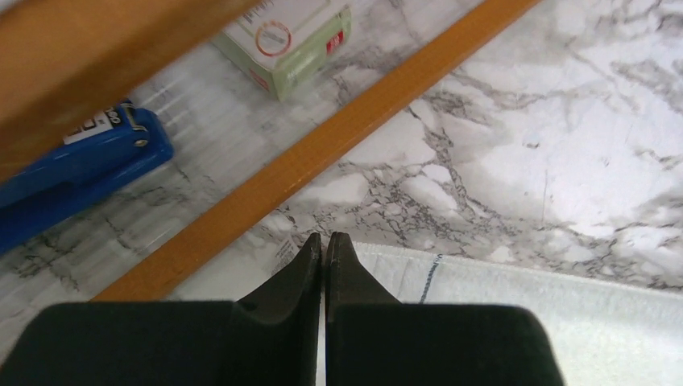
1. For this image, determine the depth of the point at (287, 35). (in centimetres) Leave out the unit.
16.7
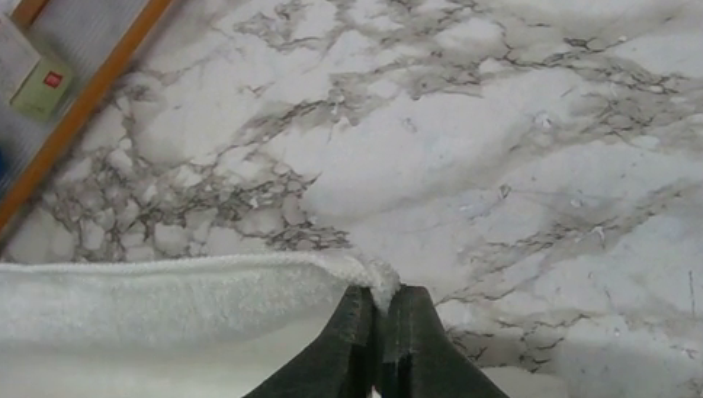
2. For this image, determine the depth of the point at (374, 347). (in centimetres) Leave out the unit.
11.0
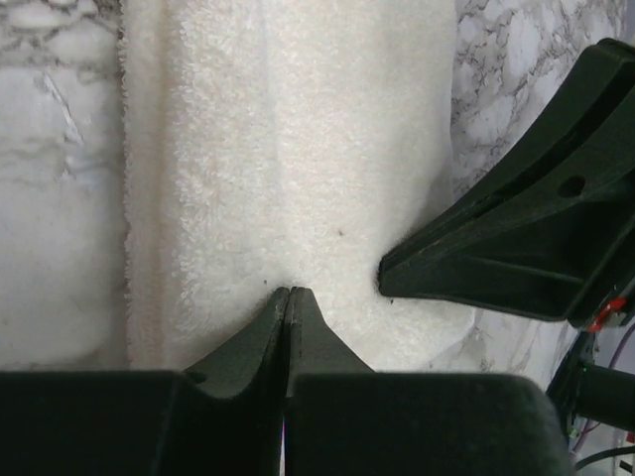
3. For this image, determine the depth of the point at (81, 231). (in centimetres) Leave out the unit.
10.4
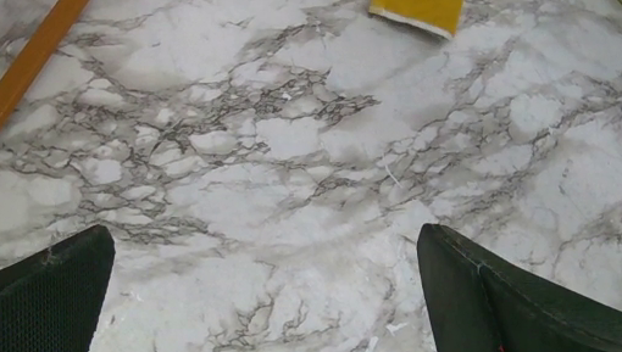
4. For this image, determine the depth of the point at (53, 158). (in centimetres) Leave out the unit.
41.0
